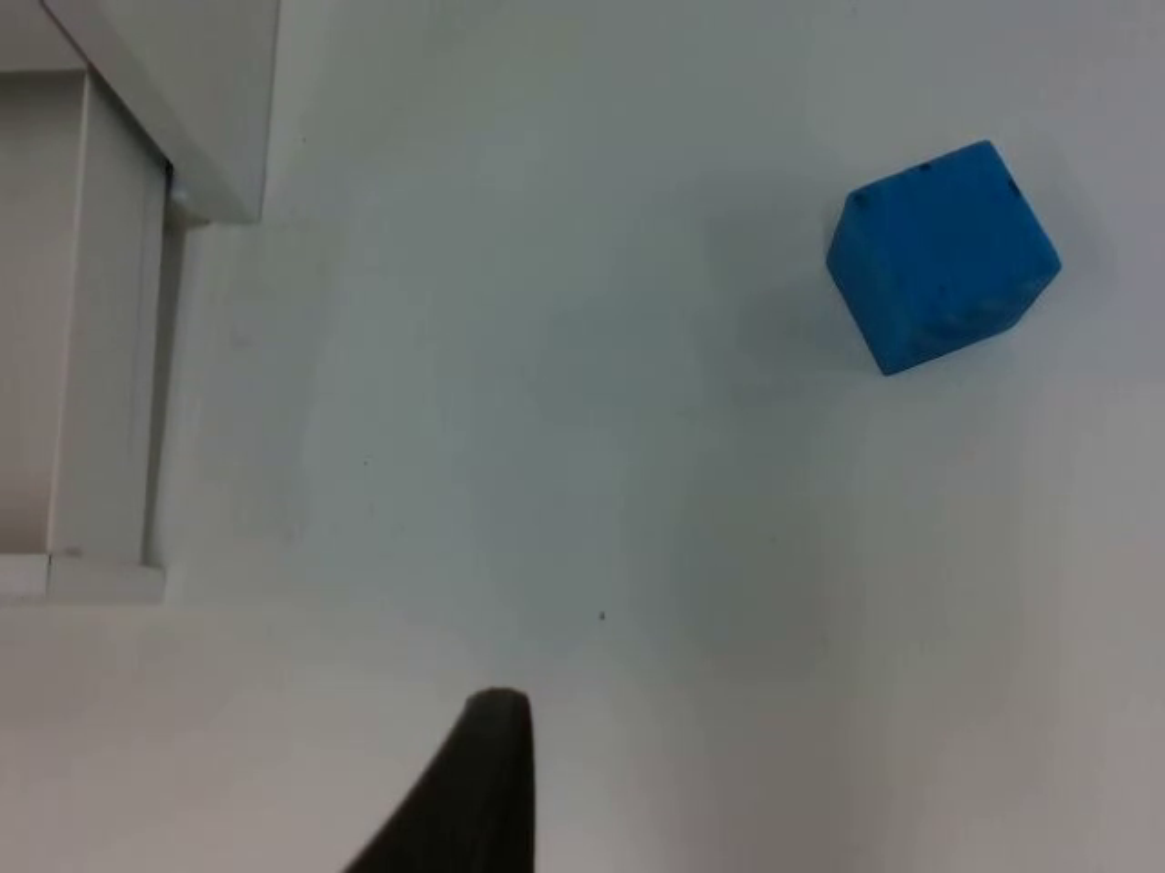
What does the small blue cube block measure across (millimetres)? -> Best guess: 66mm.
